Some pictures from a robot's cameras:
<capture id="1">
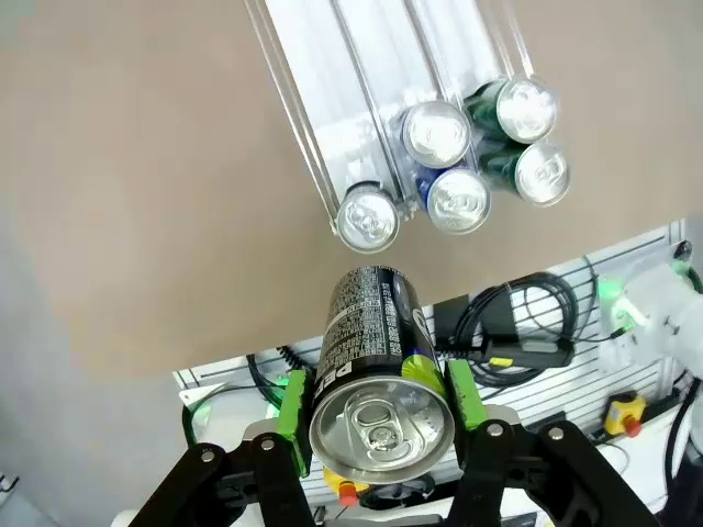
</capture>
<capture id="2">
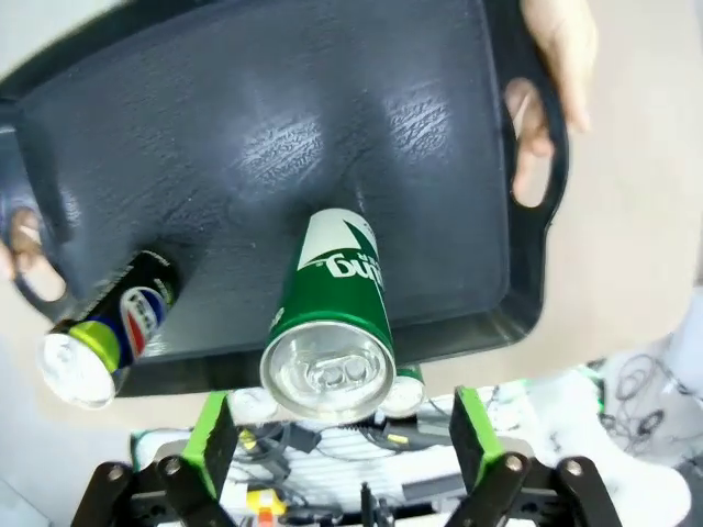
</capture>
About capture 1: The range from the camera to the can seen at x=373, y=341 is 14.0 cm.
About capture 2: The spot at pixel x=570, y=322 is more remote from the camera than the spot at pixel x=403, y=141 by 17.7 cm.
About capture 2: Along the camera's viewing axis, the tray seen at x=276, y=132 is 31.9 cm out.
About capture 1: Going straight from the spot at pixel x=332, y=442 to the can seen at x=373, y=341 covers 3.9 cm.
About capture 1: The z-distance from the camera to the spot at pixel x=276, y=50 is 38.5 cm.
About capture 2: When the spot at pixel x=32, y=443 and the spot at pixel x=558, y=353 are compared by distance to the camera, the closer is the spot at pixel x=558, y=353.
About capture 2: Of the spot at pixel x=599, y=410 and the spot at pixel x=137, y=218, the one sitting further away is the spot at pixel x=599, y=410.
